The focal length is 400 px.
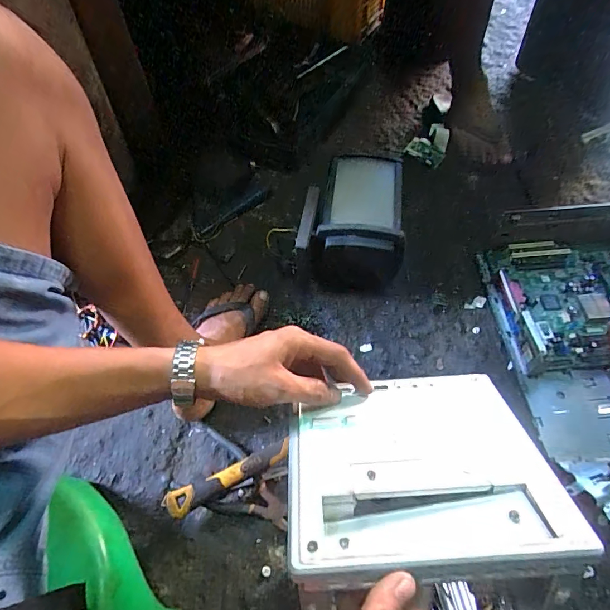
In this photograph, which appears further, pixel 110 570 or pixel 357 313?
pixel 357 313

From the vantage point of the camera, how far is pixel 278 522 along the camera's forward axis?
54.2 centimetres

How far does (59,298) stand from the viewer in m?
0.385

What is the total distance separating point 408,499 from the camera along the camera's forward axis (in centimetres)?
30.1

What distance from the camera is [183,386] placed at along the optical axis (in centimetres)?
32.8

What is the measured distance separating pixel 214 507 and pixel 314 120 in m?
0.791

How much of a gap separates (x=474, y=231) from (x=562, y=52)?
0.512m

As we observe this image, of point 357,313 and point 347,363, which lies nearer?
point 347,363

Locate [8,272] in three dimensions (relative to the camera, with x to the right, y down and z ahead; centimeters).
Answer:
(-24.8, -2.7, 33.5)

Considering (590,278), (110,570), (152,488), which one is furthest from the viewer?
(590,278)

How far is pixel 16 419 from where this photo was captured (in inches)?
11.42

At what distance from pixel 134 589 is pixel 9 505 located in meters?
0.180

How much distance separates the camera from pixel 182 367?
12.85 inches

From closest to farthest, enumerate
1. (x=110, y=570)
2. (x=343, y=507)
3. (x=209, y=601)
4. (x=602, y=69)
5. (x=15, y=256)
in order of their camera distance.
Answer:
(x=343, y=507) < (x=15, y=256) < (x=110, y=570) < (x=209, y=601) < (x=602, y=69)

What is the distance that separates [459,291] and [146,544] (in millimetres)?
638

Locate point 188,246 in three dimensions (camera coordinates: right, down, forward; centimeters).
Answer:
(-23.2, -11.6, 79.6)

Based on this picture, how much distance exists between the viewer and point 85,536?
0.419m

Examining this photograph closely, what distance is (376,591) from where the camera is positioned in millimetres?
238

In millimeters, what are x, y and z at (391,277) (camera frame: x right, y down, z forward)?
(155, -49, 723)

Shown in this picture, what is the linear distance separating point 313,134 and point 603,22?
614mm

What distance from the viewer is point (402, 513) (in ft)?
0.965

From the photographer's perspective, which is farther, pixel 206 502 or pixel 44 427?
pixel 206 502

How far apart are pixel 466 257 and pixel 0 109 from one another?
70.3 centimetres
